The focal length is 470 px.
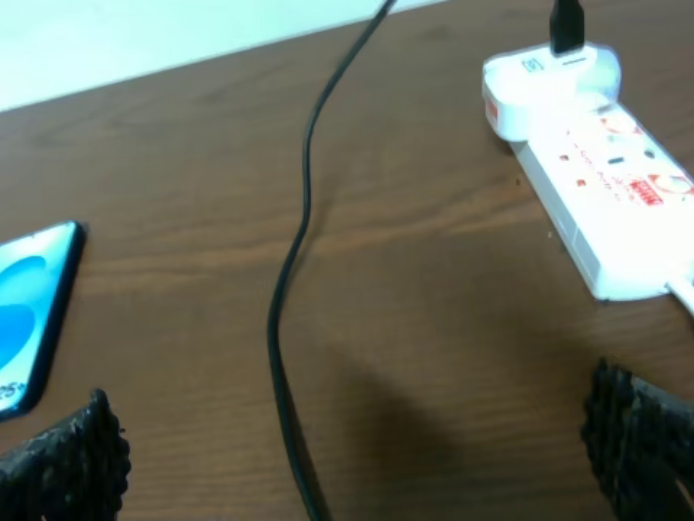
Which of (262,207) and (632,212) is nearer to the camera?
(632,212)

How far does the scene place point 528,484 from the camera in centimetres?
17.6

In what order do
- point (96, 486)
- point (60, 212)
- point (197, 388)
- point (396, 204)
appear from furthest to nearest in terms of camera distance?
point (60, 212) > point (396, 204) > point (197, 388) > point (96, 486)

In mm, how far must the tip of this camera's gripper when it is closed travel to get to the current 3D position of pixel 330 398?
124

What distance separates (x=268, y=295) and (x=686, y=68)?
1.078ft

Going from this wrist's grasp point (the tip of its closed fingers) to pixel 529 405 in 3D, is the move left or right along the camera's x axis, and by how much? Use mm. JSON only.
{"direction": "right", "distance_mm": 77}

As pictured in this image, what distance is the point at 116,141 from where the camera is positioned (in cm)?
44.1

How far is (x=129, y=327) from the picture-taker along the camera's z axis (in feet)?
0.892

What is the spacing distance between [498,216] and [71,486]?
242 mm

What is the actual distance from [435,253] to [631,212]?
0.312 ft

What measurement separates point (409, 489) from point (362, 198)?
0.180m

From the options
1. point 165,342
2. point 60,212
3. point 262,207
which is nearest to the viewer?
point 165,342

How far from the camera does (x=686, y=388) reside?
187mm

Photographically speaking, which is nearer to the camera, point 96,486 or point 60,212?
point 96,486

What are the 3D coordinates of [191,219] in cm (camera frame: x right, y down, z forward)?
(-11.1, -2.9, 33.1)

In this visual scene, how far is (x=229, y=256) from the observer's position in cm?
29.5

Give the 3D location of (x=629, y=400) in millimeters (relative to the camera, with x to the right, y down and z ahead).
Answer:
(48, 24, 81)

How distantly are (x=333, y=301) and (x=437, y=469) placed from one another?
0.331ft

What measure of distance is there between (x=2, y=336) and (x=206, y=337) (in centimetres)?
13.5

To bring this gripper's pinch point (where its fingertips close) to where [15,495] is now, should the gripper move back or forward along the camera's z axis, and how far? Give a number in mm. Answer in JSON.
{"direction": "back", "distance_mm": 28}

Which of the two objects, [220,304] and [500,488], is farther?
[220,304]

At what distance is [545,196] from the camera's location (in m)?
0.261

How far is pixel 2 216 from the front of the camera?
392 millimetres

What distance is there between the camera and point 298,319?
250 mm

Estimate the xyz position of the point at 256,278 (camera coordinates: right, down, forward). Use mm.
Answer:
(-54, 11, 277)

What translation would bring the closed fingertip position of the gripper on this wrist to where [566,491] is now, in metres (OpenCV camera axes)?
(0.082, 0.050, 0.077)

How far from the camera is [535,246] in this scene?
250 millimetres
